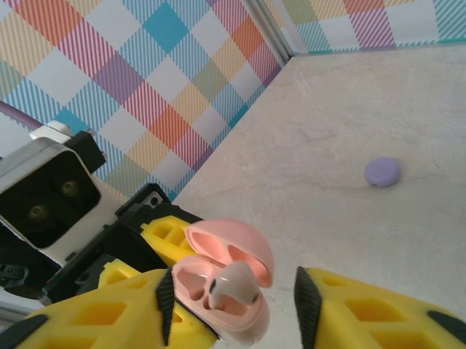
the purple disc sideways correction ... Right by 22.9cm.
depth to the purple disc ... 43.1cm.
